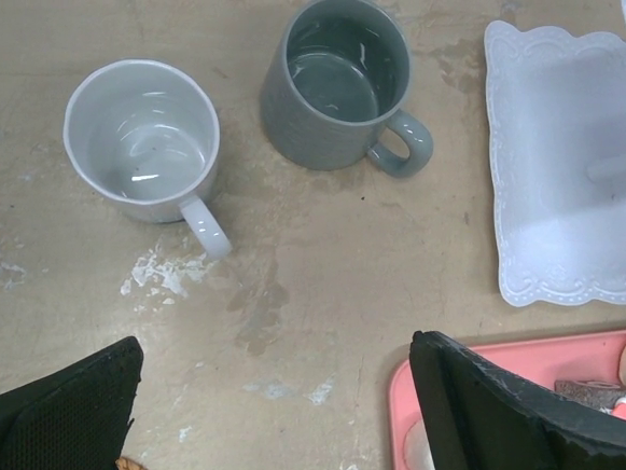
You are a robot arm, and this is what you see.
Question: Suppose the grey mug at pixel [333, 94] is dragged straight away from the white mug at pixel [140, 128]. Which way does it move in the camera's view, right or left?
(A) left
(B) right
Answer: (B) right

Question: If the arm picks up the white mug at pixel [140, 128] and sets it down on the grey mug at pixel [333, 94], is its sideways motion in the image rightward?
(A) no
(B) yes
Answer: (B) yes

